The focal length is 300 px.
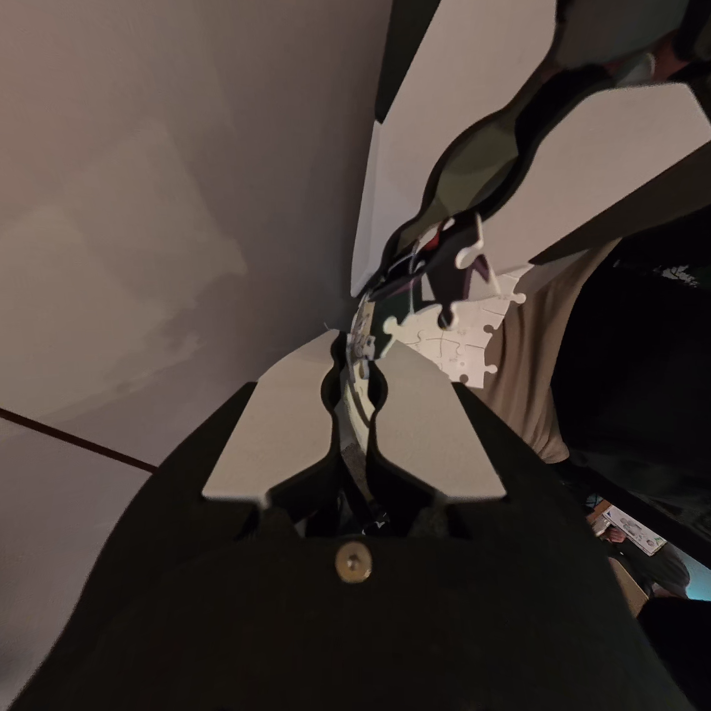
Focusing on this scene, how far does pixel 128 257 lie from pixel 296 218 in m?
0.07

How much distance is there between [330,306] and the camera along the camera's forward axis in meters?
0.16

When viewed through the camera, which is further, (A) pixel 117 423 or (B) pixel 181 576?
(A) pixel 117 423

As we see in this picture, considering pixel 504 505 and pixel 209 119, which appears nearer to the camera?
pixel 504 505

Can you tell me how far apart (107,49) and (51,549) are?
0.781ft

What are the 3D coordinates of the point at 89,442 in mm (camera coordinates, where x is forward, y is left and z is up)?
(149, 133, -43)

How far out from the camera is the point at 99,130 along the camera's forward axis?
0.09m

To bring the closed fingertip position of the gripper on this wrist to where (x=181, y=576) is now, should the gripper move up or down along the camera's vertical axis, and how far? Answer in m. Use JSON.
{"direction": "down", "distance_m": 0.045}

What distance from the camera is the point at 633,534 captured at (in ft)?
4.17

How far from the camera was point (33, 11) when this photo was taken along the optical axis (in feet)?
0.25

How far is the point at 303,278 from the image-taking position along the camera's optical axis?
0.467 ft

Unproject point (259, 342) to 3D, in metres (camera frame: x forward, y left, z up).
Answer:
(0.150, 0.048, 0.007)

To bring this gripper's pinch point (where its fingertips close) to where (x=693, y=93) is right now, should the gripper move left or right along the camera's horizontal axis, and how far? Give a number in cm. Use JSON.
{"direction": "right", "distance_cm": 6.6}

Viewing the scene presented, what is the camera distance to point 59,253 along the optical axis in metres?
0.10

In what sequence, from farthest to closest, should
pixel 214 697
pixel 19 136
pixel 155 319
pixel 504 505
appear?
pixel 155 319 → pixel 19 136 → pixel 504 505 → pixel 214 697

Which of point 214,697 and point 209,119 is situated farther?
point 209,119

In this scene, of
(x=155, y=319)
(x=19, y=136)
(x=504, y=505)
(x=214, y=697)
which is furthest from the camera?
(x=155, y=319)

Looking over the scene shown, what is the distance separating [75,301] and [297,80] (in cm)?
11.2

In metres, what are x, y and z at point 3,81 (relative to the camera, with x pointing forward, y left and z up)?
(0.079, 0.093, 0.072)

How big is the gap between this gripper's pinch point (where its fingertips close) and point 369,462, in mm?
77

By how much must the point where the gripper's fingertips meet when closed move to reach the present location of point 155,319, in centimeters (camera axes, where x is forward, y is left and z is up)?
(-1.9, 8.3, 0.5)

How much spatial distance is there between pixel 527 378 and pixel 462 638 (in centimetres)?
33.0

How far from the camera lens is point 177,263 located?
0.12 m

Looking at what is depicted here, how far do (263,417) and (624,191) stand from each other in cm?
10.6

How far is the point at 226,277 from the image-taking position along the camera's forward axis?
127 millimetres

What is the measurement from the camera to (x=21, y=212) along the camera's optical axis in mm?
92

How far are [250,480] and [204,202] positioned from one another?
0.10m
